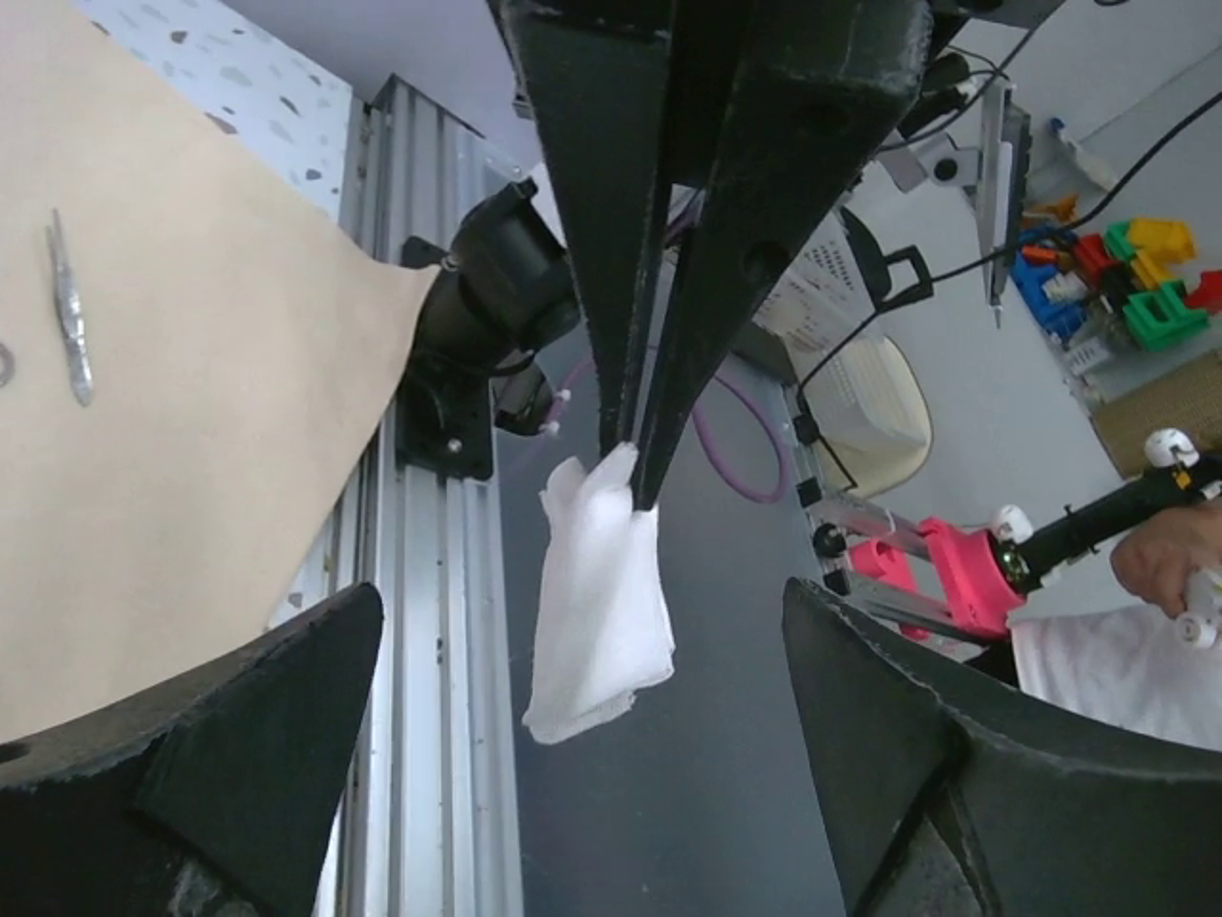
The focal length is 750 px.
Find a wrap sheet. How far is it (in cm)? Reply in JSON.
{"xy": [163, 507], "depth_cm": 35.2}
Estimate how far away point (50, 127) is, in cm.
40.2
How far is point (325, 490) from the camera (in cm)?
42.0
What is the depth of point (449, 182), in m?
0.647
